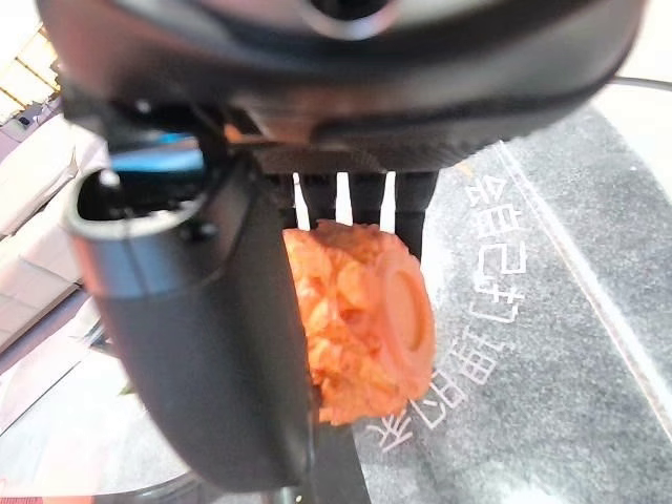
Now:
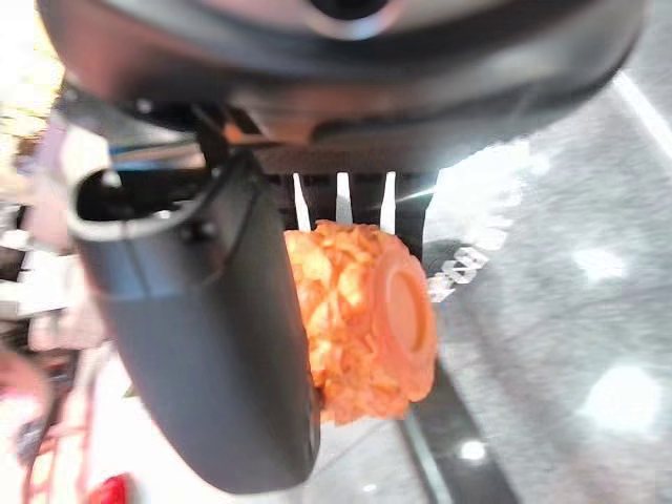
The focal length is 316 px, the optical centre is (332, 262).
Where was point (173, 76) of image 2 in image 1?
on the gripper
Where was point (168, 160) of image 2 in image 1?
moved
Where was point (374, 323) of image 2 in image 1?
moved
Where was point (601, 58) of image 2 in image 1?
on the gripper
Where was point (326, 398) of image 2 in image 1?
moved
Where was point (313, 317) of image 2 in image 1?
moved
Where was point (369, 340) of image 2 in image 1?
moved
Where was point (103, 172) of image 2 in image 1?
on the gripper
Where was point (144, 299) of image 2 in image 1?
on the gripper
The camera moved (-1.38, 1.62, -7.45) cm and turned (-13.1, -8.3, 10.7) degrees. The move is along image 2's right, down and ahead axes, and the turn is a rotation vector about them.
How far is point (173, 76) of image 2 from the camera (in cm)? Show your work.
Same point in image 1: it moves with the camera, so can't triangulate
Depth ~ 4.2 cm
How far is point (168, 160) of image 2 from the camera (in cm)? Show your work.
Same point in image 1: it moved, so can't triangulate
Depth ~ 4.8 cm
